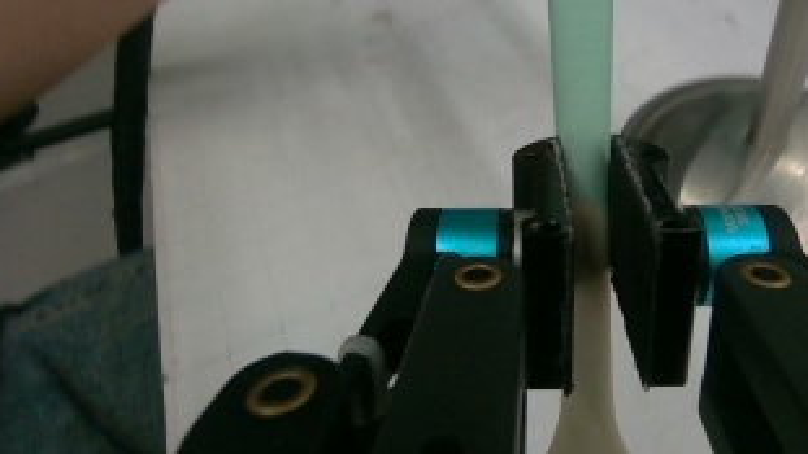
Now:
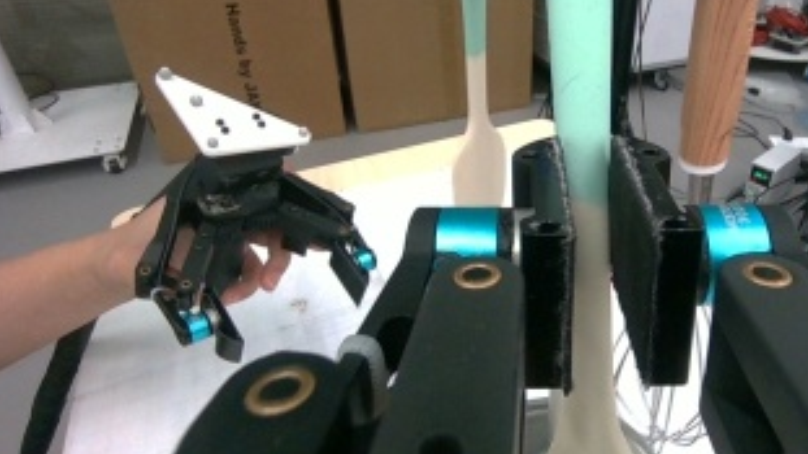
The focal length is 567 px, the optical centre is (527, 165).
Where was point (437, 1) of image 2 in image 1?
out of view
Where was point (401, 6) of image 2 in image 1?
out of view
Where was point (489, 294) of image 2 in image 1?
on the gripper
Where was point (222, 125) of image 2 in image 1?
out of view
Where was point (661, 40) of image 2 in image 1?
out of view
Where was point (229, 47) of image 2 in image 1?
out of view
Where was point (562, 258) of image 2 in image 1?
on the gripper
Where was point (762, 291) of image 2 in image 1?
on the gripper
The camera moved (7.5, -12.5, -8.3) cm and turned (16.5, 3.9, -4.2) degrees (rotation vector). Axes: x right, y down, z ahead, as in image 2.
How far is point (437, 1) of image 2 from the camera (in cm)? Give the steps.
Match in image 1: out of view, so can't triangulate
Depth by eye: about 209.6 cm
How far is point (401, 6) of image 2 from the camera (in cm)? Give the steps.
Match in image 1: out of view, so can't triangulate
Depth by eye: about 205.2 cm
